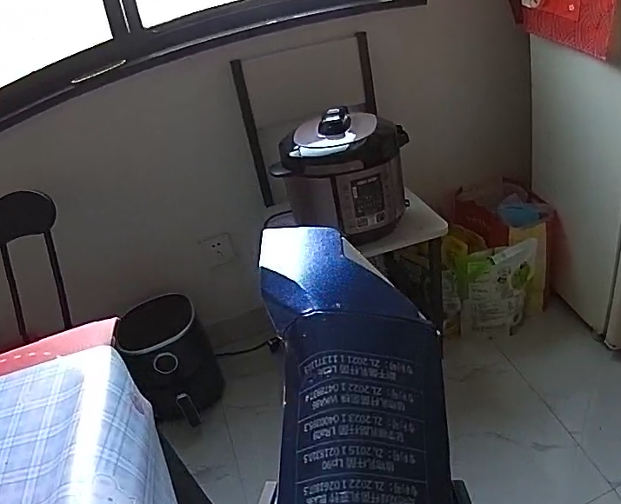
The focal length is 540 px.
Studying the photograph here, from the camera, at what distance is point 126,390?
54.2 centimetres

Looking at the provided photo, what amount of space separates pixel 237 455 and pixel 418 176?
0.963 m

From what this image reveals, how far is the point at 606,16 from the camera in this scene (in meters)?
0.964

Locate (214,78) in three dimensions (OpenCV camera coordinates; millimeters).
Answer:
(-250, -454, 1326)

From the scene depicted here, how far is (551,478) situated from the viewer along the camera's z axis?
1.044m

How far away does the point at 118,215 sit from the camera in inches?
55.78

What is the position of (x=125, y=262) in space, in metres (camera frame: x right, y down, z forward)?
(-0.532, 0.016, 1.487)

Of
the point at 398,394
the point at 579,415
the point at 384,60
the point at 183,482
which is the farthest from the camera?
the point at 384,60

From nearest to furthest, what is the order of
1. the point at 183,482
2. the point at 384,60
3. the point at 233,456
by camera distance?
the point at 183,482 < the point at 233,456 < the point at 384,60

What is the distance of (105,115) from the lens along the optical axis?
1285 mm

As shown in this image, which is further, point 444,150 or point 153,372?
point 444,150

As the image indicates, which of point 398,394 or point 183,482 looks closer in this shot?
point 398,394

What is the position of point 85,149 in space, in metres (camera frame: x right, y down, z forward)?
(-0.585, -0.288, 1.305)

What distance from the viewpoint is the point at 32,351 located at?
0.617 metres

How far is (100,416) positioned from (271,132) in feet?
3.523

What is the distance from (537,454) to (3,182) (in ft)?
4.999

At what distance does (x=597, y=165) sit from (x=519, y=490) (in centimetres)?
81.1

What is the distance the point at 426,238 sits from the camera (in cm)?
122.1

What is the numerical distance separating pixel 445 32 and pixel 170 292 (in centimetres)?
109.4

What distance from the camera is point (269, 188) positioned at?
1500 millimetres

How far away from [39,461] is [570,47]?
131.4 centimetres

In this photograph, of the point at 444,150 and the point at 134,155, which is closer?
the point at 134,155

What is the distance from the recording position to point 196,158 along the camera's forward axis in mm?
1413
